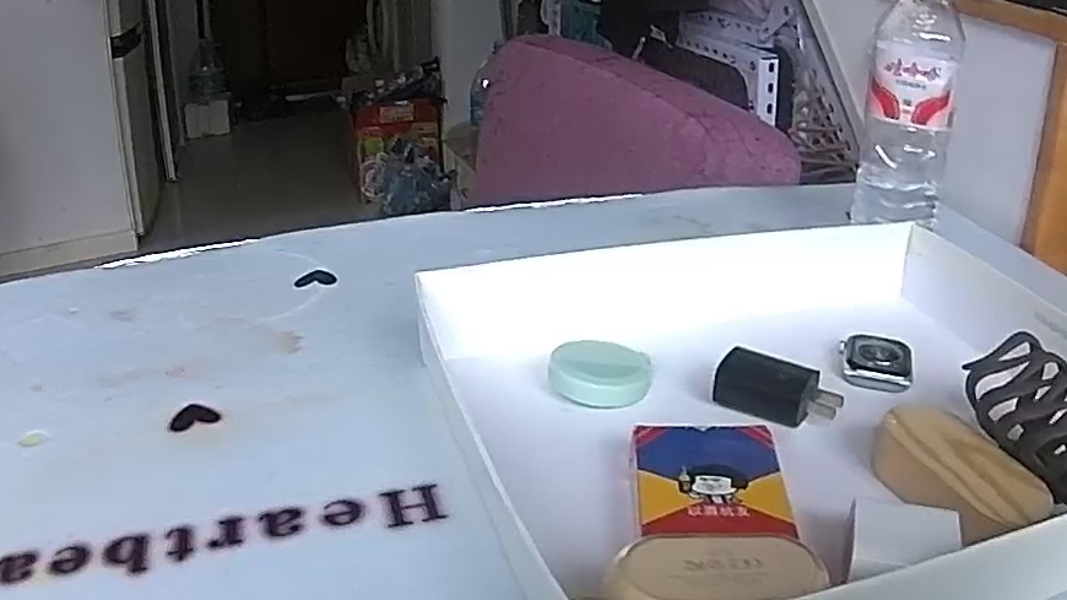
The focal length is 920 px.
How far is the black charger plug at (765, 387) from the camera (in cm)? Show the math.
Real size ≈ 6.0 cm
Edges: (714, 372), (839, 409)
Apparent size = √((839 - 714)² + (409 - 372)²) = 130 px
Distance = focal length · real size / apparent size = 920 · 6.0 / 130 = 42.5 cm
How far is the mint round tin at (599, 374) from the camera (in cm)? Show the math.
Real size ≈ 4.8 cm
Edges: (548, 371), (653, 378)
Apparent size = √((653 - 548)² + (378 - 371)²) = 105 px
Distance = focal length · real size / apparent size = 920 · 4.8 / 105 = 42.1 cm
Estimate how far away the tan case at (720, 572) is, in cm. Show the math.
Real size ≈ 6.8 cm
Edges: (604, 588), (817, 559)
Apparent size = √((817 - 604)² + (588 - 559)²) = 215 px
Distance = focal length · real size / apparent size = 920 · 6.8 / 215 = 29.1 cm
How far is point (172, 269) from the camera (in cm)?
56.5
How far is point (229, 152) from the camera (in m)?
3.430
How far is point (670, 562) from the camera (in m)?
0.277
